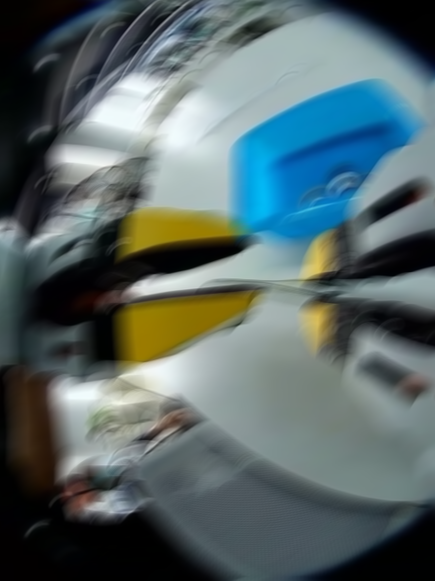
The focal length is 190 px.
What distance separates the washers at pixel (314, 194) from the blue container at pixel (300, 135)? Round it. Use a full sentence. The Euclidean distance from the washers at pixel (314, 194) to the blue container at pixel (300, 135) measures 3 inches.
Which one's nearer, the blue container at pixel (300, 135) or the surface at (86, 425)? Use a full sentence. From the camera's viewpoint, the closer of the blue container at pixel (300, 135) and the surface at (86, 425) is the blue container at pixel (300, 135).
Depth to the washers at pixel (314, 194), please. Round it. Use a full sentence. Along the camera's viewing axis, the washers at pixel (314, 194) are 6 inches out.
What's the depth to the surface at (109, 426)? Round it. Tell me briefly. The surface at (109, 426) is at a depth of 95 inches.
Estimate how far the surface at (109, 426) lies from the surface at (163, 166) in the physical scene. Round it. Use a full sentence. The surface at (109, 426) lies at a distance from the surface at (163, 166) of about 156 inches.
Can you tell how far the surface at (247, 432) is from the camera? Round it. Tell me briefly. The scene depth at the surface at (247, 432) is 7 inches.
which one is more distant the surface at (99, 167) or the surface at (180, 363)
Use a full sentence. Comparing the surface at (99, 167) with the surface at (180, 363), the object at greater depth is the surface at (99, 167).
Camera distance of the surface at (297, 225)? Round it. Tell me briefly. The scene depth at the surface at (297, 225) is 5 inches.
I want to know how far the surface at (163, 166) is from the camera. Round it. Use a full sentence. From the viewpoint of this photo, the surface at (163, 166) is 21 inches away.
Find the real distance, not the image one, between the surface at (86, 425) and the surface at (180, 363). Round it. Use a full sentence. The surface at (180, 363) lies at a distance from the surface at (86, 425) of about 179 inches.
